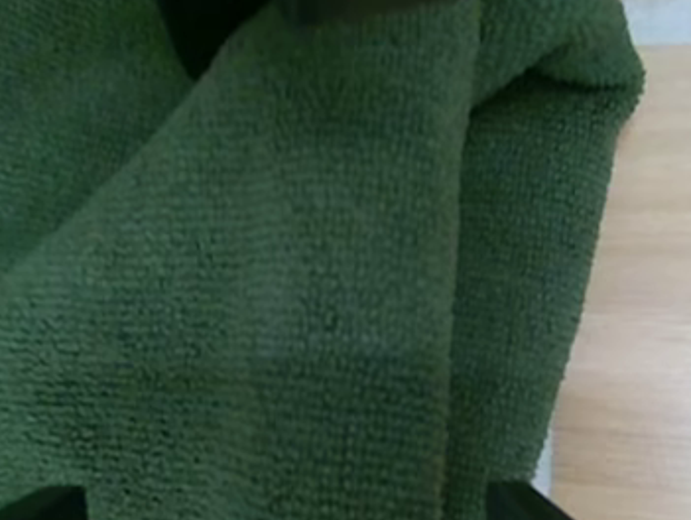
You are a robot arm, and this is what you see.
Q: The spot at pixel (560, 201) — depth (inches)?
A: 6.0 inches
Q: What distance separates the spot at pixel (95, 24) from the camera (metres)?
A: 0.177 metres
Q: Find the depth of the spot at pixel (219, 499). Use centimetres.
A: 12.1 centimetres
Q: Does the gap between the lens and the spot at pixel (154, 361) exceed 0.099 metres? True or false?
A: true
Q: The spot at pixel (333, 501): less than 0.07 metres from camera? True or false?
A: false
